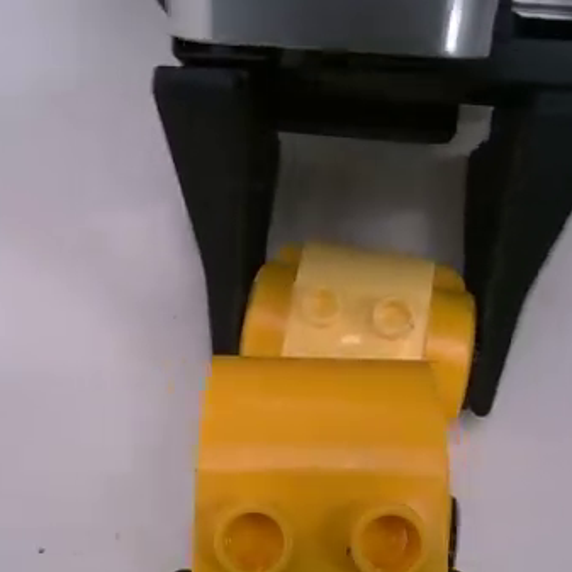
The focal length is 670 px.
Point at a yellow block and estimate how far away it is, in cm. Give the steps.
Location: (321, 477)
Edges: (194, 563), (447, 569)
Size in pixels = √((447 − 194)² + (569 − 563)²) = 253 px
Actual size ≈ 3.1 cm
Distance from the camera = focal length × actual size ÷ size in pixels = 670 × 3.1 ÷ 253 = 8.2 cm
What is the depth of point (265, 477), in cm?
8.3
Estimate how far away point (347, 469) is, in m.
0.084
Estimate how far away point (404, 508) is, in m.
0.082
